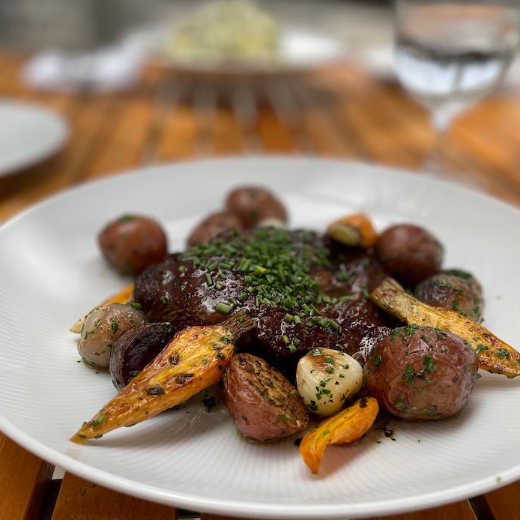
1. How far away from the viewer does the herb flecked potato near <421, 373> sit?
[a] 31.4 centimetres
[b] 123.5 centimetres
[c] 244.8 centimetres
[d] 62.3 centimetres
a
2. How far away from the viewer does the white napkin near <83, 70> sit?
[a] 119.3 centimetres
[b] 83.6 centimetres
b
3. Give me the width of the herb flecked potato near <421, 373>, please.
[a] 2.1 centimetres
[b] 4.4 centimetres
b
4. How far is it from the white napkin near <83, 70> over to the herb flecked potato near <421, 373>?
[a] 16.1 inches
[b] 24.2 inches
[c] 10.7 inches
b
